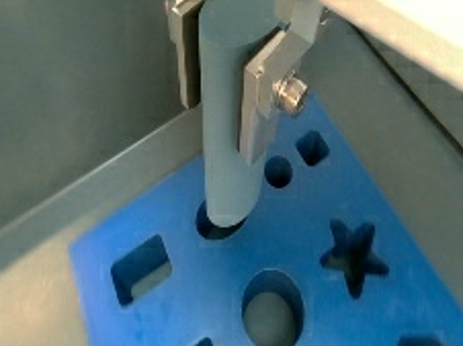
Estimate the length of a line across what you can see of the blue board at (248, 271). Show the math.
Actual size ≈ 26.1 cm
Edge pixels: (74, 271), (433, 271)
Size in pixels = 433 - 74 = 359 px
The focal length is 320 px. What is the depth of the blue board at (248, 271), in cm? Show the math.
Distance = focal length · actual size / size in pixels = 320 · 26.1 / 359 = 23.3 cm
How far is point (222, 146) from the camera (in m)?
0.145
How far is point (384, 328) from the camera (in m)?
0.209
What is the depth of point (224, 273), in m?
0.234
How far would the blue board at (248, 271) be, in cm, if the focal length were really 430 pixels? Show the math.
Distance = focal length · actual size / size in pixels = 430 · 26.1 / 359 = 31.3 cm
